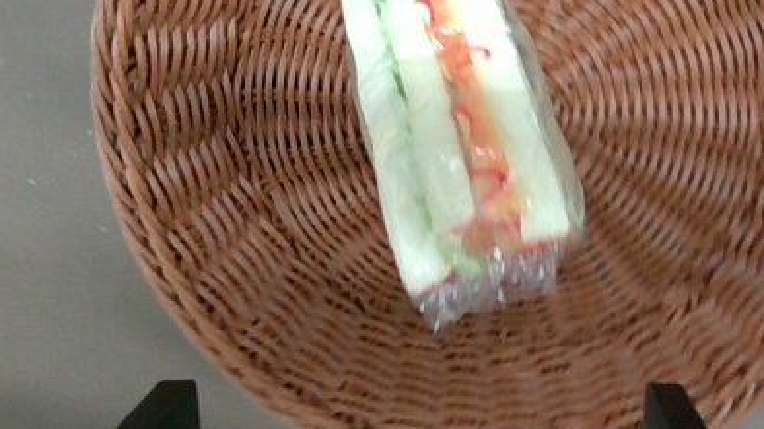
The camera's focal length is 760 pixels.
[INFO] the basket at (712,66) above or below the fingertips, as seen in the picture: above
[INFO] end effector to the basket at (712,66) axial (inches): 6
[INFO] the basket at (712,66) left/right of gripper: right
